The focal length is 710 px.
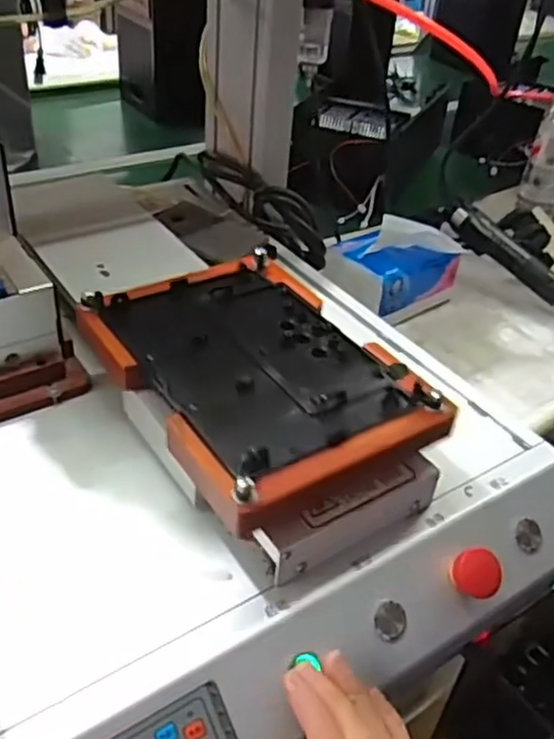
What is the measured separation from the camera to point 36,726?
1.072 ft

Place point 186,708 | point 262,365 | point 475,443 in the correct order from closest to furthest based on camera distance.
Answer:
point 186,708, point 262,365, point 475,443

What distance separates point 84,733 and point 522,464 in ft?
1.05

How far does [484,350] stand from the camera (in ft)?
2.71

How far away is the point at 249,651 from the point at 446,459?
19.0 centimetres

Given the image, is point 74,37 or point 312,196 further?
point 74,37

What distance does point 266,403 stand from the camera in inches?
16.76

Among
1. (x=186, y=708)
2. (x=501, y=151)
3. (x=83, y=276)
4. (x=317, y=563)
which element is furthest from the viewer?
(x=501, y=151)

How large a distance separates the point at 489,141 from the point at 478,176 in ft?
0.29

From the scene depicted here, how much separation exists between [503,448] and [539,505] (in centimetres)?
4.4

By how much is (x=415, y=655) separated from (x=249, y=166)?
0.48 m

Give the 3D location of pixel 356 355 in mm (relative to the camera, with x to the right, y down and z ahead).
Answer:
(53, -9, 470)

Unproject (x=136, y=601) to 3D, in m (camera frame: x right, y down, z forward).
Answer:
(-0.077, 0.128, 0.388)

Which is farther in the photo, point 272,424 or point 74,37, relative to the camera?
point 74,37

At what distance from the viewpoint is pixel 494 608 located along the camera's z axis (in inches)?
17.11

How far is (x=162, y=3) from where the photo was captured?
1.25 metres

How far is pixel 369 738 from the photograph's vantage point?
352 mm

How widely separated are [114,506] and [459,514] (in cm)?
21.6

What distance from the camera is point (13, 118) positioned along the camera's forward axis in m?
1.17

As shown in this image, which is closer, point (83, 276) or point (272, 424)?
point (272, 424)

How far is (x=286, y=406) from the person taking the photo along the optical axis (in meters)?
0.42

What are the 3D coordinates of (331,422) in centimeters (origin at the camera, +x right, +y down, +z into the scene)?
(3.3, 3.2, 42.6)

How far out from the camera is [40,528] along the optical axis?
0.42 meters
